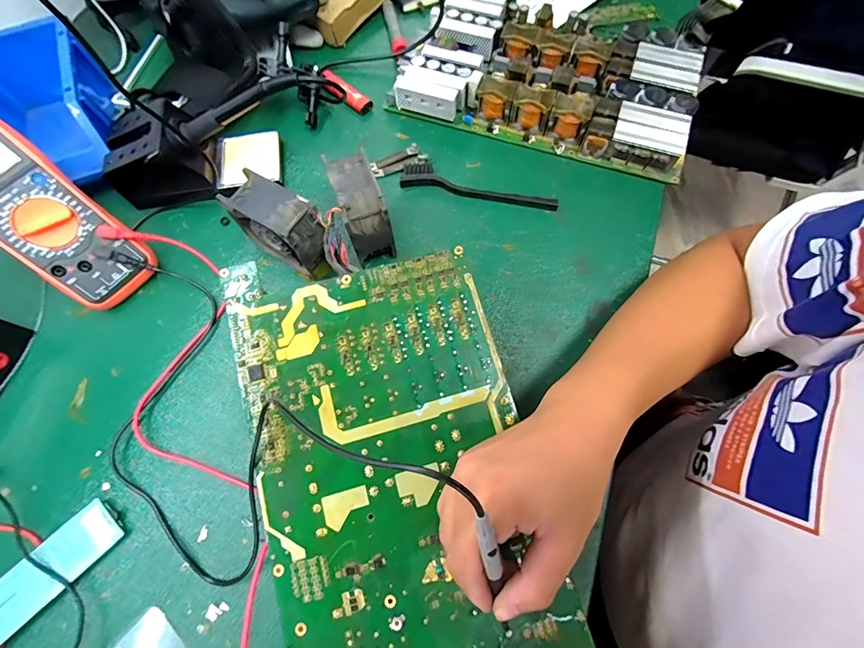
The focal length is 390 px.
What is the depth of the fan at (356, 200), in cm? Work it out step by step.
Edges: (343, 157), (379, 256)
Real size across the line of sight ≈ 10.0 cm
Apparent size = √((379 − 343)² + (256 − 157)²) = 105 px
Depth = focal length × real size ÷ apparent size = 390 × 10.0 ÷ 105 = 37.1 cm
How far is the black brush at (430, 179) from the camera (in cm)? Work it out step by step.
Edges: (401, 175), (557, 200)
Real size across the line of sight ≈ 17.1 cm
Apparent size = √((557 − 401)² + (200 − 175)²) = 158 px
Depth = focal length × real size ÷ apparent size = 390 × 17.1 ÷ 158 = 42.2 cm
